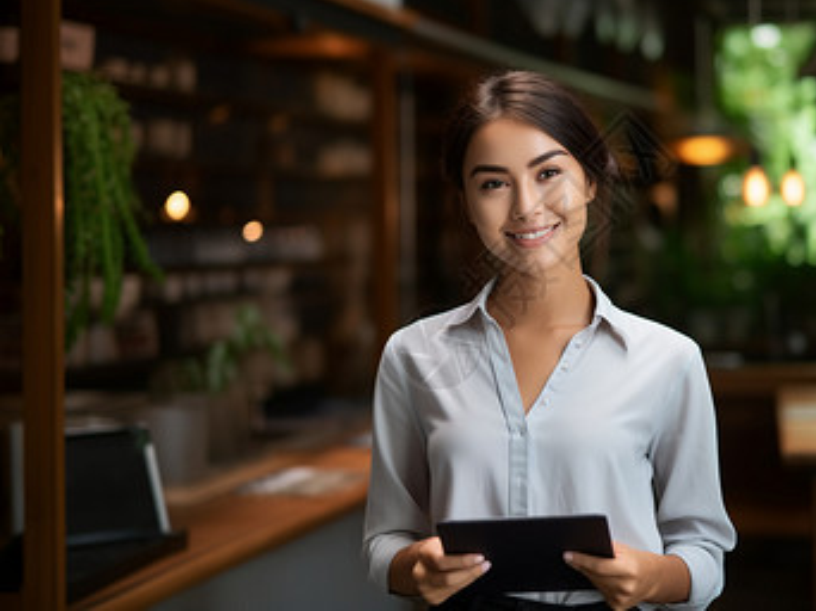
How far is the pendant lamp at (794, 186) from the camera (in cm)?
591.0
